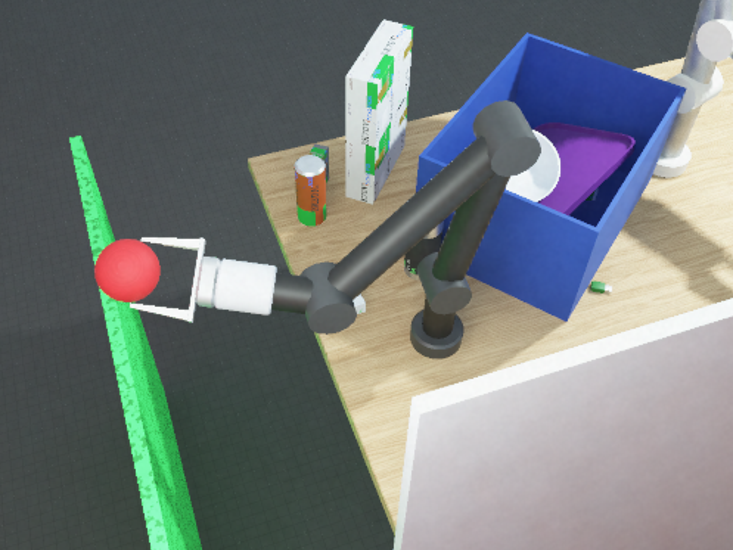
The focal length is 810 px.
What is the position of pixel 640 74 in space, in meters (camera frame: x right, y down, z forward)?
(0.479, -0.350, 1.426)

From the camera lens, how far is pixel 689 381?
3.233 ft

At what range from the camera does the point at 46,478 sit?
1934 mm

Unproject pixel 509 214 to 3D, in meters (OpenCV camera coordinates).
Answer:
(0.221, -0.094, 1.259)

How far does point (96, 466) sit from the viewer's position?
6.418ft

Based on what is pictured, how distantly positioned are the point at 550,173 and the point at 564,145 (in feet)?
0.441

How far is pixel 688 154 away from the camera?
1573mm

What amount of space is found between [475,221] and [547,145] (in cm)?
36.7

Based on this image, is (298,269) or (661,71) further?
(661,71)

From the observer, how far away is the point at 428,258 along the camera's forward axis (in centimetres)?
121.0

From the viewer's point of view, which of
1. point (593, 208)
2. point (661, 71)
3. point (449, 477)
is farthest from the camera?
point (661, 71)

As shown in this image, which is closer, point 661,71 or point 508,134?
point 508,134

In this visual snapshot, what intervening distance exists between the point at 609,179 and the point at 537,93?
0.215 meters

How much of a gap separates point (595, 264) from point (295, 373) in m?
1.010

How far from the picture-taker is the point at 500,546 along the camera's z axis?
3.998ft

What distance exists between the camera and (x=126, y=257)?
993 millimetres

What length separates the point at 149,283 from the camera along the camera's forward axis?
101.0 cm
